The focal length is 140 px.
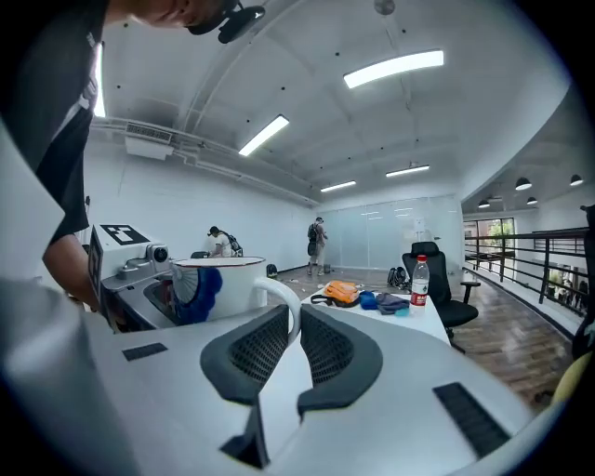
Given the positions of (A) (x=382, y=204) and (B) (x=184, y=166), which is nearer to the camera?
(B) (x=184, y=166)

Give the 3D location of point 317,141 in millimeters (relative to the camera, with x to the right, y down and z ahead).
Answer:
(637, -2602, 3491)

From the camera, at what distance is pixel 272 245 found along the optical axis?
486.7cm

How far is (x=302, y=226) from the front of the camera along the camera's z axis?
20.014 feet

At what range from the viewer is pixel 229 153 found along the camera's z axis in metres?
3.172

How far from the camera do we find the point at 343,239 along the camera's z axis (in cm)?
560.1

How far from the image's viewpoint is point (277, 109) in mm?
2349

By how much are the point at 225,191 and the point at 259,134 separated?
6.855ft

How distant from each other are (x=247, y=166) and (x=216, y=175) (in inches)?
36.57

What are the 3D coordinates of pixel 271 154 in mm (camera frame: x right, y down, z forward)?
(-713, -2506, 4032)

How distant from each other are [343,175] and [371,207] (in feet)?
5.553

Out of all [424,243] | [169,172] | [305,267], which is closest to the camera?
[424,243]

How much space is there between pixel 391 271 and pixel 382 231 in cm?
217.7

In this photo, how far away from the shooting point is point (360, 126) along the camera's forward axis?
282.5cm

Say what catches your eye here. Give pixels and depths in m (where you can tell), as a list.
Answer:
- cup [228, 284]
- bottle [420, 279]: 0.414 m
- black chair [433, 266]

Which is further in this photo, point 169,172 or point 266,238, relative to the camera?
point 266,238

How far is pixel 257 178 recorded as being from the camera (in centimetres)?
372.1

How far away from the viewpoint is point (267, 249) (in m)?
4.676
